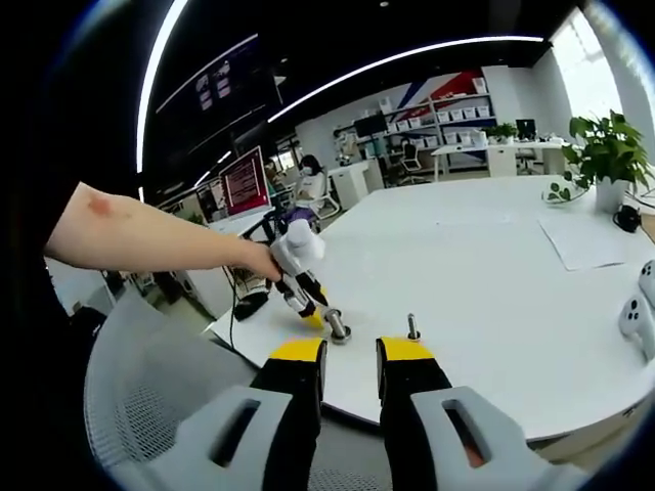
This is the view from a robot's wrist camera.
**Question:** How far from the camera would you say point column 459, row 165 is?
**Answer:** 168.7 inches

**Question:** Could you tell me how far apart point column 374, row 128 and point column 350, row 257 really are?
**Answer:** 145.4 inches

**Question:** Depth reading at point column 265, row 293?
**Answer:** 22.2 inches

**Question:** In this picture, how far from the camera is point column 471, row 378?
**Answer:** 8.0 inches

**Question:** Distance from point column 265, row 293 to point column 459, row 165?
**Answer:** 202.0 inches

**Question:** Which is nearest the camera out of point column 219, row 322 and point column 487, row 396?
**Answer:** point column 487, row 396

